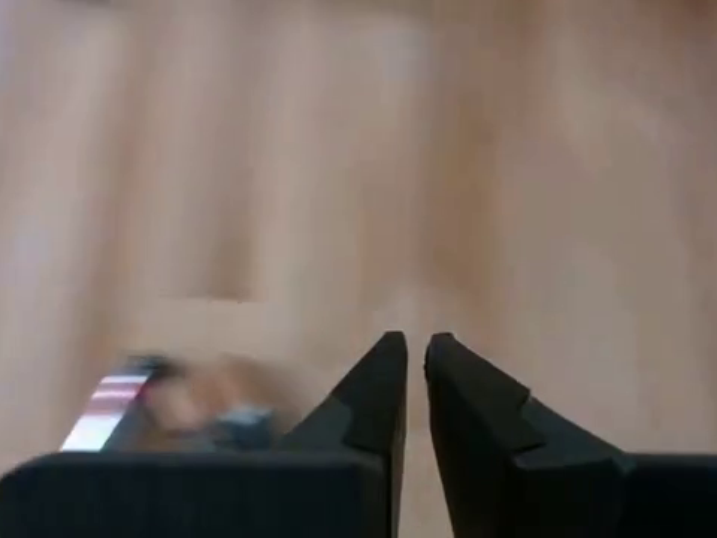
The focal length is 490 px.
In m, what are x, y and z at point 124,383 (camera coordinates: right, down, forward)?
(-0.078, 0.038, 0.163)

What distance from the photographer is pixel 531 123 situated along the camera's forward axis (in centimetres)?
20.5

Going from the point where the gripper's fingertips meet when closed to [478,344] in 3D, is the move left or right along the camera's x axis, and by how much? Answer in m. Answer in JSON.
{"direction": "right", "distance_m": 0.029}

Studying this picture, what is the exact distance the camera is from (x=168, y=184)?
189 millimetres

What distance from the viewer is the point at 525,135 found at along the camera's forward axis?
0.202m

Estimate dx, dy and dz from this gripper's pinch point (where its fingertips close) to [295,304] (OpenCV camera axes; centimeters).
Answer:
(-3.7, -0.7, 6.6)

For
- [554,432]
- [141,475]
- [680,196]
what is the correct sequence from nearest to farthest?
1. [141,475]
2. [554,432]
3. [680,196]

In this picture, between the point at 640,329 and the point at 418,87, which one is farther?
the point at 418,87

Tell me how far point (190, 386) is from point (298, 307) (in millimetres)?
45

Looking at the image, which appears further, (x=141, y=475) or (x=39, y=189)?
(x=39, y=189)

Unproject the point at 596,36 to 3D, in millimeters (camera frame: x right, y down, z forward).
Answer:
(112, -109, 221)

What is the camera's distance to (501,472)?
2.37 inches

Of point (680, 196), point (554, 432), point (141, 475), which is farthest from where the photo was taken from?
point (680, 196)

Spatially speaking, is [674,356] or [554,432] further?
[674,356]

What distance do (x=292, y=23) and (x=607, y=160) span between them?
0.150 meters

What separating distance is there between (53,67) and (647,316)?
0.847 feet

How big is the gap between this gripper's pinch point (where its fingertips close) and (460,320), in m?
0.071

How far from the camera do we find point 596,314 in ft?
0.584

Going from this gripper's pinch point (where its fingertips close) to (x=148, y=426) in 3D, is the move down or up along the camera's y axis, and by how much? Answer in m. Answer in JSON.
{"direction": "down", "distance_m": 0.032}

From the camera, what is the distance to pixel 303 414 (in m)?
0.163

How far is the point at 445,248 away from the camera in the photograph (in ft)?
0.605

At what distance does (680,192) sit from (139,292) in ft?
0.714

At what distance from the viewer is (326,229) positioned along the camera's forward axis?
0.185 m

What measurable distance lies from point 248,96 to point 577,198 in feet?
0.465

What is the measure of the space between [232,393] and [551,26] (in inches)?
8.38

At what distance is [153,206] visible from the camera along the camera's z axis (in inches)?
7.30

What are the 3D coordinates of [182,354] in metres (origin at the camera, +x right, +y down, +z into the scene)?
(-0.060, 0.030, 0.168)
